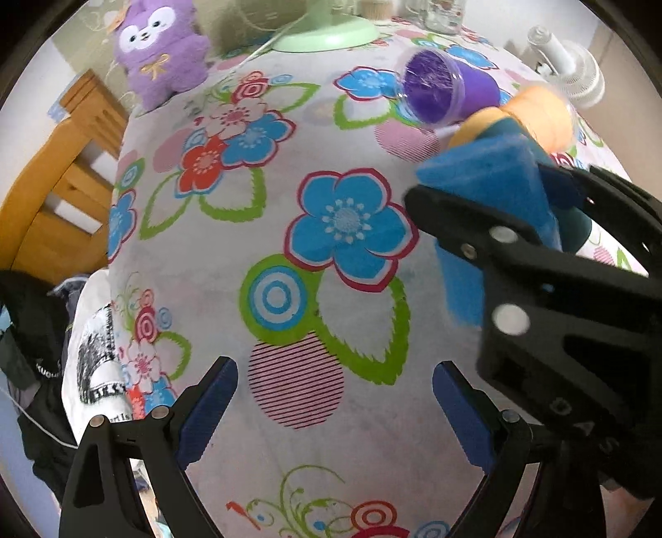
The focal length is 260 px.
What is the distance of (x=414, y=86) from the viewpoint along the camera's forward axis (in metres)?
0.17

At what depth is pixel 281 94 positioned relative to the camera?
8.29 inches

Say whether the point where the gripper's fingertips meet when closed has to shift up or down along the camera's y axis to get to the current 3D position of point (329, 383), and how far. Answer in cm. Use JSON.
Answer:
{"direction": "down", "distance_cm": 2.1}

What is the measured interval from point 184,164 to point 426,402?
0.28m

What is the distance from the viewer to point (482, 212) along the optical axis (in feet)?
0.22

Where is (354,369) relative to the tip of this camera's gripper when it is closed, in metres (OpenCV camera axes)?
(0.012, 0.012, 0.012)

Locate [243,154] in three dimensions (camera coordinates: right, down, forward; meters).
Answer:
(-0.079, -0.117, 0.191)

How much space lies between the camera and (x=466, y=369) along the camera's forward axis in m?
0.14

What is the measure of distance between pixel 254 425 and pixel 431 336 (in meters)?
0.12

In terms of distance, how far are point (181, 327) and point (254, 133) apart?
0.586ft

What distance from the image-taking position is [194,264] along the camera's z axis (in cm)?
16.8

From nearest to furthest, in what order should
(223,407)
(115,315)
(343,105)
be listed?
(223,407) < (115,315) < (343,105)

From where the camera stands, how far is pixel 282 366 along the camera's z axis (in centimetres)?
14.6

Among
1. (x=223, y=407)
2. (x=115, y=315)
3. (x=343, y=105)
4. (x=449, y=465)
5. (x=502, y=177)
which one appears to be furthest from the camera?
(x=343, y=105)

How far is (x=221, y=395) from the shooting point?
0.09 m

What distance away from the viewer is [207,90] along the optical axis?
23.6 cm

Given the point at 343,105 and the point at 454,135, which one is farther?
the point at 343,105

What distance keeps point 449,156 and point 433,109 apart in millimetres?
137

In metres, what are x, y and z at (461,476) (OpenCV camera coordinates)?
(0.084, 0.123, 0.117)

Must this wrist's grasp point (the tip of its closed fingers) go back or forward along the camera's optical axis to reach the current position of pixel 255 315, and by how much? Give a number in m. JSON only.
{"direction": "forward", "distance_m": 0.024}

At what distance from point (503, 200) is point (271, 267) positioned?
0.14m

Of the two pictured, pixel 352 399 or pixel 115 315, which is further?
pixel 115 315

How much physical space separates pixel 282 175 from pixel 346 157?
5.2 centimetres

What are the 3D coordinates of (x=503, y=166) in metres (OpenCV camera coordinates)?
(0.059, -0.042, 0.066)

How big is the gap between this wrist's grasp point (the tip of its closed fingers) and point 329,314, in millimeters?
28

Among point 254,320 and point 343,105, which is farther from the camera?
point 343,105

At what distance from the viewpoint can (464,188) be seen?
0.07 m
